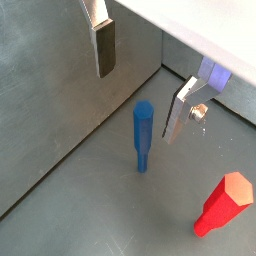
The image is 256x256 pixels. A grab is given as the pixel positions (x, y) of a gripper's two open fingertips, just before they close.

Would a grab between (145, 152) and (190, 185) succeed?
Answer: No

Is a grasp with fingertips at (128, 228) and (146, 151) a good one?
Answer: No

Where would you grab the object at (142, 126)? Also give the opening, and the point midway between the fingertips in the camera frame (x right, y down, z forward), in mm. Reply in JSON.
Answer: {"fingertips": [[125, 131], [160, 133]], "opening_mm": 44, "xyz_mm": [22, 3, 194]}

